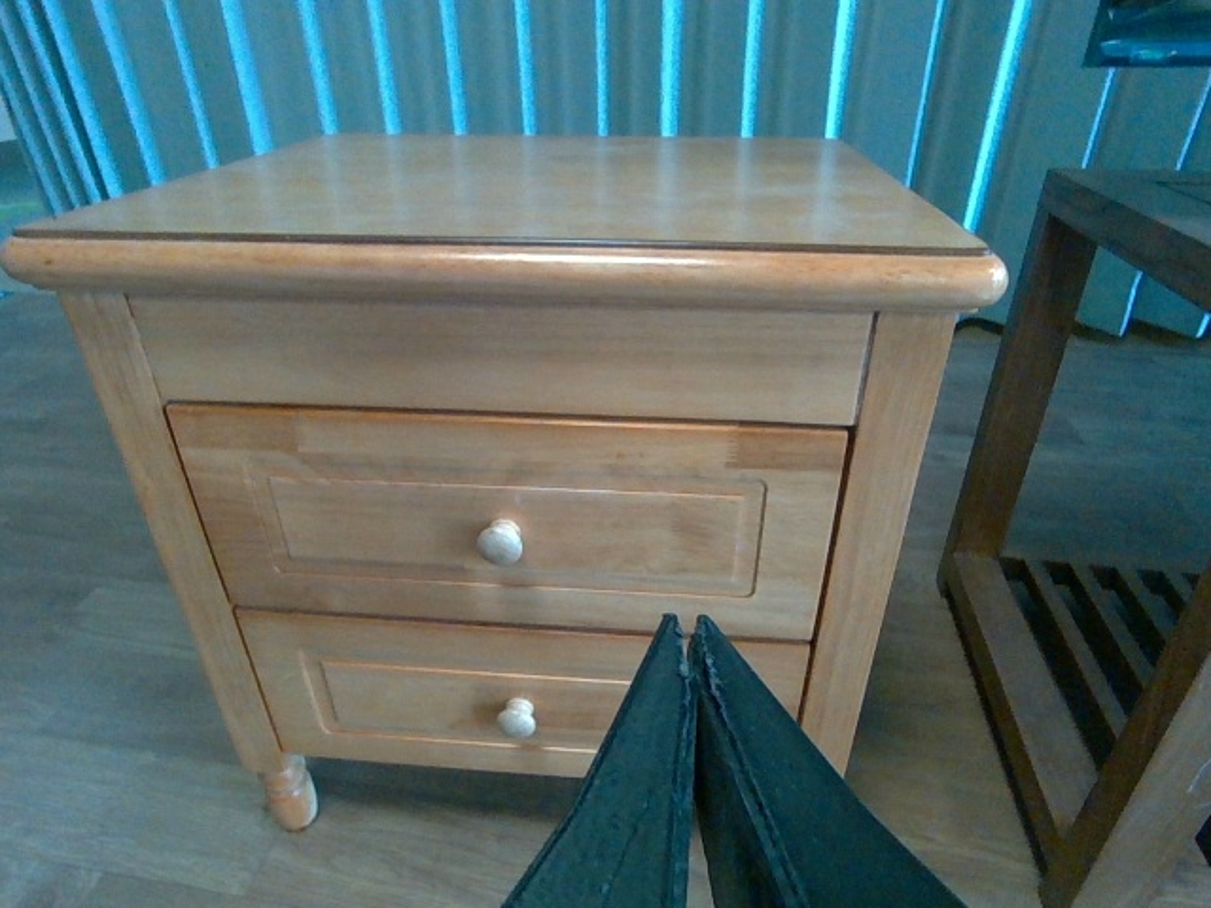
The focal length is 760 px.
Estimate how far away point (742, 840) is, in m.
0.071
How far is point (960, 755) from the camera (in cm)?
68.5
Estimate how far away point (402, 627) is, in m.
0.484
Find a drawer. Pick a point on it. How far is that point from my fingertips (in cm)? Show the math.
Where the fingertips would meet: at (666, 632), depth ≈ 10.0 cm
Drawer: at (354, 511), depth ≈ 43.7 cm
Ahead = object depth - fingertip depth = 43.7 - 10.0 = 33.7 cm
Right of the fingertips ≈ -15.4 cm
Down from the fingertips ≈ 0.6 cm
Straight-line distance = √(ahead² + right² + down²) = √(33.7² + (-15.4)² + 0.6²) = 37.1 cm
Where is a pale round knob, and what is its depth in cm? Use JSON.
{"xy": [515, 719], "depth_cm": 49.5}
